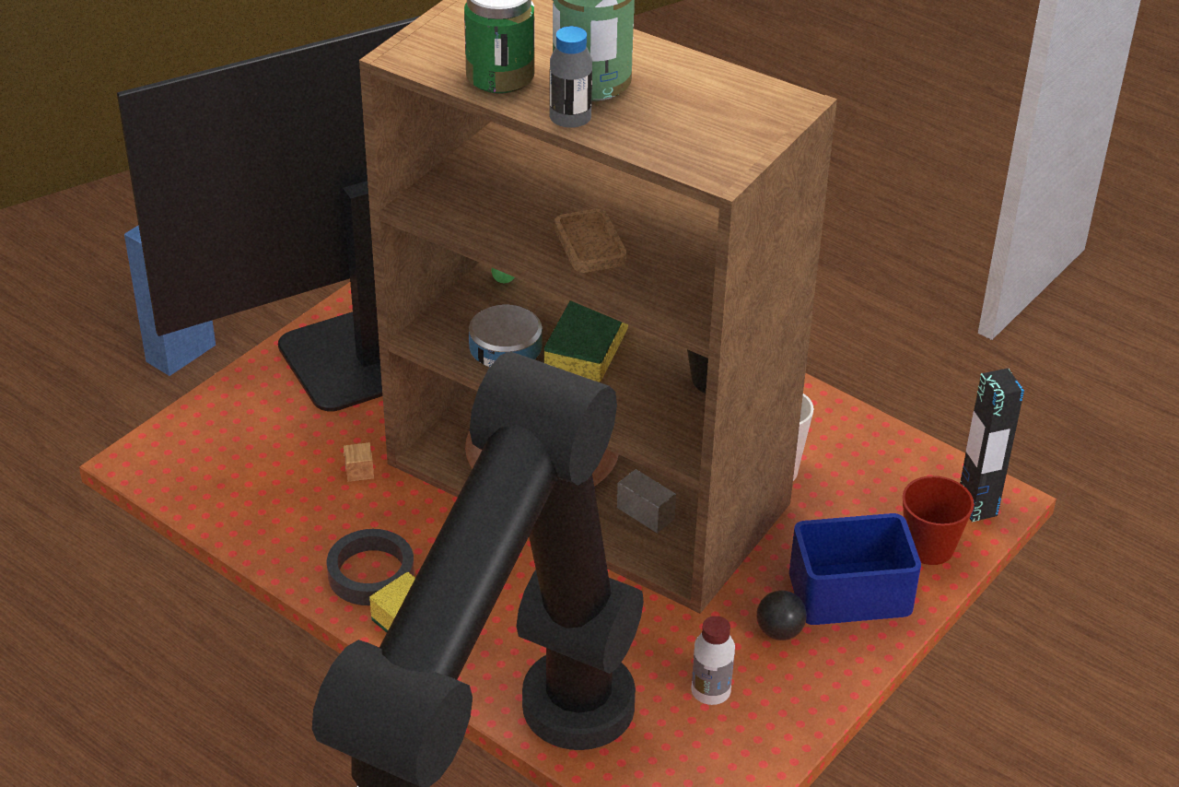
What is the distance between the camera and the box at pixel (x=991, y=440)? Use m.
roughly 2.33 m
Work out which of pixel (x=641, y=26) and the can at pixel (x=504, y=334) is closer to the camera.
the can at pixel (x=504, y=334)
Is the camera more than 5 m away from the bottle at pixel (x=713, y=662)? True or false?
false
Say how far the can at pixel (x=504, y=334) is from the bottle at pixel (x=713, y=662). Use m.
roughly 0.45 m
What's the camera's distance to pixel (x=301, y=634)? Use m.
roughly 3.41 m
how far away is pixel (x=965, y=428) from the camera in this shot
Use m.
roughly 3.83 m
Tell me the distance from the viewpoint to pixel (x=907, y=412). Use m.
roughly 3.86 m
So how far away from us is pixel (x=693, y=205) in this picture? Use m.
roughly 2.23 m
